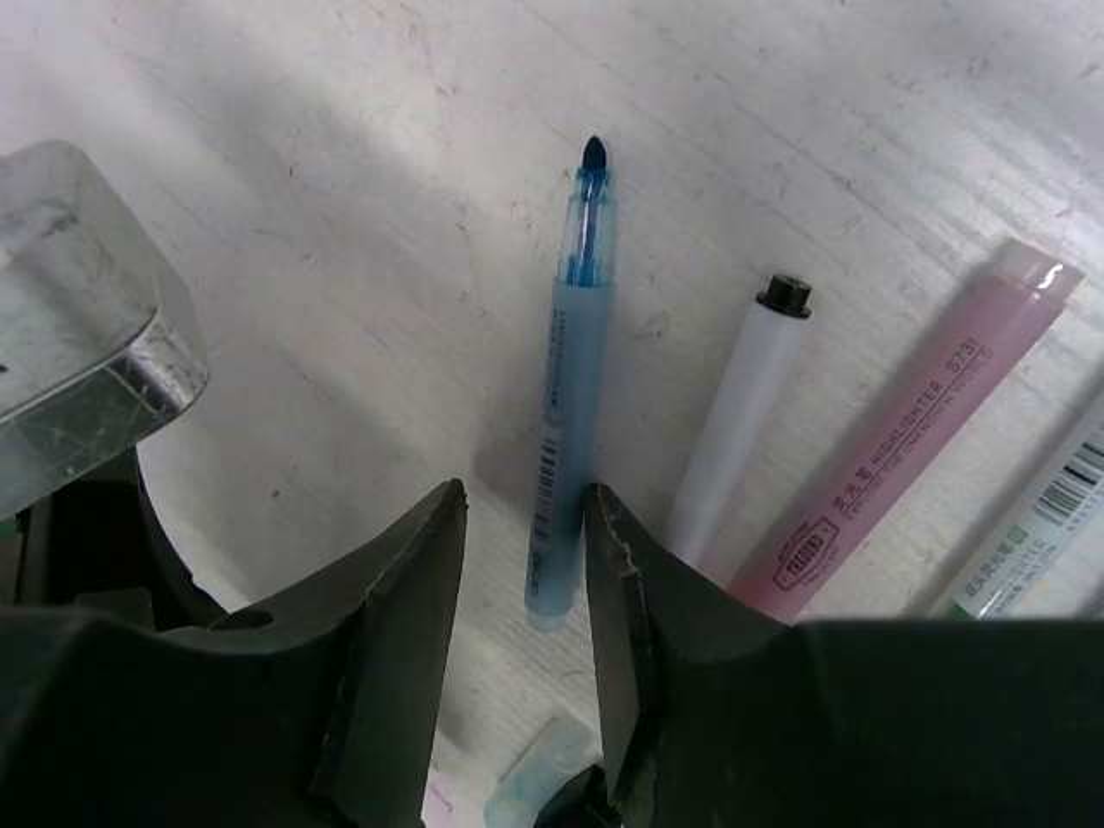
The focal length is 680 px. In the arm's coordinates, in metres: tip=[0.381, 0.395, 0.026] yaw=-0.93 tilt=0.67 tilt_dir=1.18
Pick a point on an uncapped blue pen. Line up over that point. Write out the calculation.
Uncapped blue pen: at (566, 395)
Spot straight below the gripper: (526, 497)
Error right in the picture ≈ 0.010 m
Error up in the picture ≈ 0.025 m
Picture right, in the arm's axes = (cos(yaw), sin(yaw)) = (cos(-0.93), sin(-0.93)) = (0.598, -0.802)
Picture up, in the arm's axes = (-sin(yaw), cos(yaw)) = (0.802, 0.598)
Move = error right * picture right + error up * picture up = 0.010 * (0.598, -0.802) + 0.025 * (0.802, 0.598) = (0.026, 0.007) m
Goal = tip + move = (0.381, 0.395) + (0.026, 0.007) = (0.407, 0.402) m
Length of the move = sqrt(0.026^2 + 0.007^2) = 0.027 m
Lined up before the move (within 0.02 m)? 0.027 >= 0.02, so no
